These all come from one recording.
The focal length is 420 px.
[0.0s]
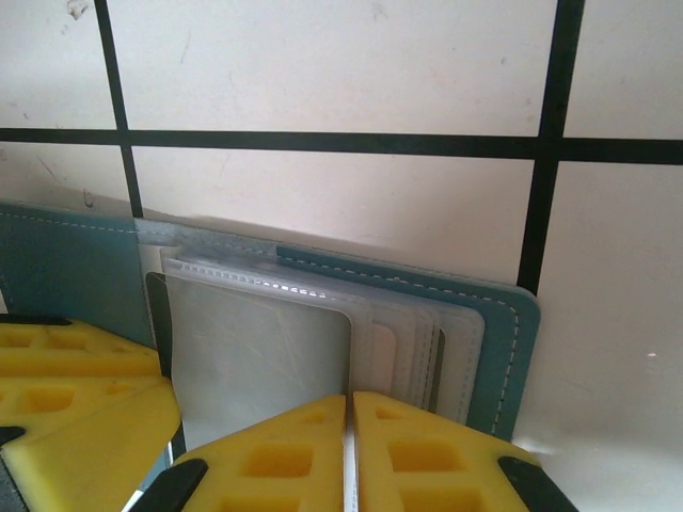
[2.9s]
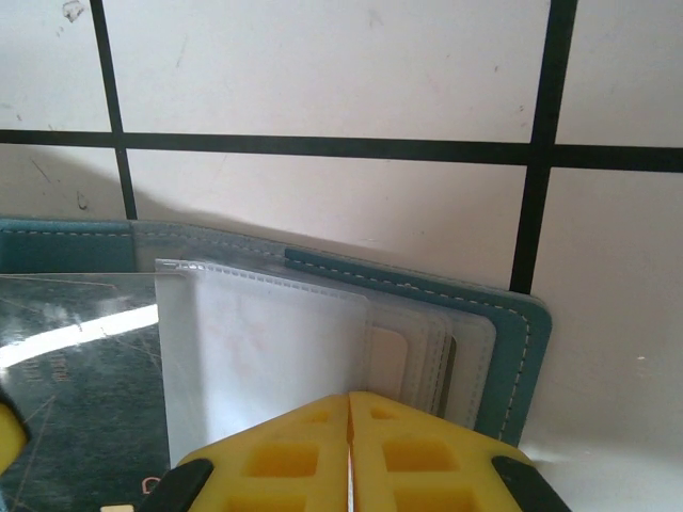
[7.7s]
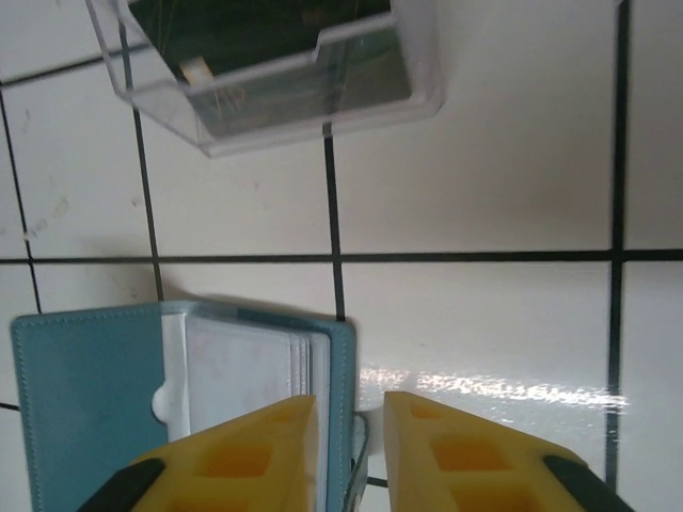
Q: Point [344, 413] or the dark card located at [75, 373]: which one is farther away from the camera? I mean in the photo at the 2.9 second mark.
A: The dark card located at [75, 373] is more distant.
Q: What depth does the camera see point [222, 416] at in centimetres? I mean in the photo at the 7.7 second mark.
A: Approximately 19.8 centimeters.
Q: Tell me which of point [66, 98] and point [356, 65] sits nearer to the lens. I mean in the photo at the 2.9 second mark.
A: Pretty sure it's point [356, 65].
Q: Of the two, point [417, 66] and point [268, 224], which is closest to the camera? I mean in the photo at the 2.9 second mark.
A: Point [417, 66] sits closer.
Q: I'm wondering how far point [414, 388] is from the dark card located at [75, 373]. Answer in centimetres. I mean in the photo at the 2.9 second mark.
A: approx 8.1 centimeters
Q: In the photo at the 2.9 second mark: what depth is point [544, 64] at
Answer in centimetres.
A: It's about 7.0 centimeters away.
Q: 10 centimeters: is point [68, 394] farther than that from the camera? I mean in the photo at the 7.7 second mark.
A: yes
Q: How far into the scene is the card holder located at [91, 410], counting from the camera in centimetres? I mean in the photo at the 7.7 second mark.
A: I'd estimate 19.1 centimeters.
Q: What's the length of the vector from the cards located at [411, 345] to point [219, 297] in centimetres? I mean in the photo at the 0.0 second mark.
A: Around 4.5 centimeters.
